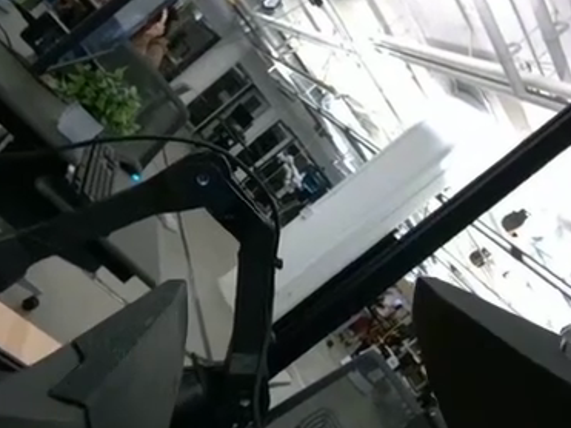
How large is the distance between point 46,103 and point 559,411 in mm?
1115

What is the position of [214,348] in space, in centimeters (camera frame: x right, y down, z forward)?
(-52.4, 98.8, 363.9)

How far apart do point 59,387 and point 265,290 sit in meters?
0.479

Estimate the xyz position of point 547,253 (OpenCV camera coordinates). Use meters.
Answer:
(2.127, 0.320, 4.170)

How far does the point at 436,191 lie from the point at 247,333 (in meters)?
3.810

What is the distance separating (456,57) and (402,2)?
757mm

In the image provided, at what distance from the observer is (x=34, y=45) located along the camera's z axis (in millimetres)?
1094

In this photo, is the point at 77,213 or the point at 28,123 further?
the point at 28,123

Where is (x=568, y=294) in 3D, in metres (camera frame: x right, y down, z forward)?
(2.117, 0.606, 3.838)

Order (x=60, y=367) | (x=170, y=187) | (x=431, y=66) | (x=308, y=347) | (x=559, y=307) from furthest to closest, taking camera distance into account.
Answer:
(x=431, y=66) > (x=559, y=307) > (x=308, y=347) > (x=170, y=187) > (x=60, y=367)

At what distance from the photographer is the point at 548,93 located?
3430 mm

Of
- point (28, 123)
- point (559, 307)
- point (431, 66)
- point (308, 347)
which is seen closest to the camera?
point (308, 347)

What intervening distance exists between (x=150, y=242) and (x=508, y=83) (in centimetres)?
327.1

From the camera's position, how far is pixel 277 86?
16.566 ft

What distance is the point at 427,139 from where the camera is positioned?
411.6cm

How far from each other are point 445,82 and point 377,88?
28.14 inches

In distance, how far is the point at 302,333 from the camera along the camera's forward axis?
657mm

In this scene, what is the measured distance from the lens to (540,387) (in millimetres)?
67

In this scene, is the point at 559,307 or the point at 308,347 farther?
the point at 559,307

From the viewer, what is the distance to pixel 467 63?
13.318ft

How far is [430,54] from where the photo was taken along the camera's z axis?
435.5cm

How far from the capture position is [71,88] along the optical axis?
944 millimetres

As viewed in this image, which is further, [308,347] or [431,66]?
[431,66]
